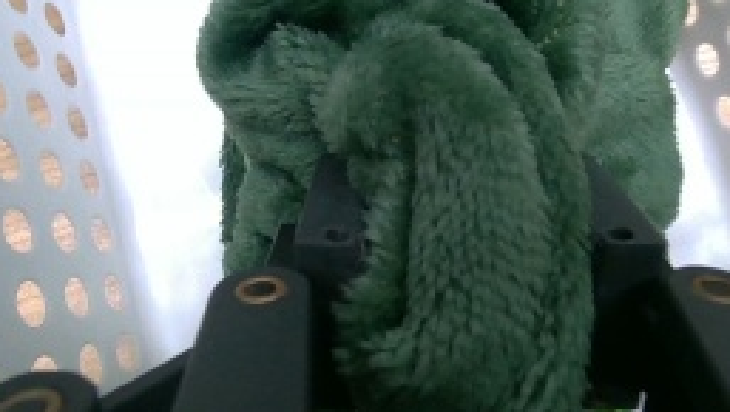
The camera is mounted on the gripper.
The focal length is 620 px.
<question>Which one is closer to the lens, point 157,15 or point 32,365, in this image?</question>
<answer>point 32,365</answer>
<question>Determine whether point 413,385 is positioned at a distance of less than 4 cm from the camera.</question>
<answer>no</answer>
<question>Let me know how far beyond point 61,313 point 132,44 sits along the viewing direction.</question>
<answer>~4.2 cm</answer>
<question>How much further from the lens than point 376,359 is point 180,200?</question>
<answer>~9.3 cm</answer>
